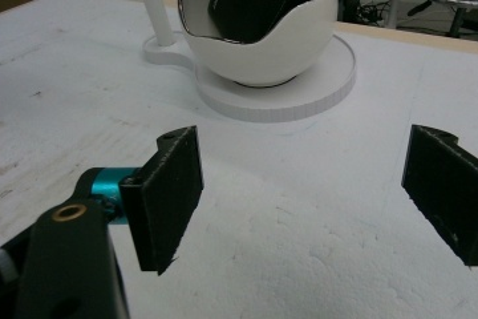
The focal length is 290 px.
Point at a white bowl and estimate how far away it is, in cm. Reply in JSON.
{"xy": [262, 63], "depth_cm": 22.2}
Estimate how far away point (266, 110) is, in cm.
24.8
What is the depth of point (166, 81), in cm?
30.9
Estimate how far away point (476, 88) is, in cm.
26.9
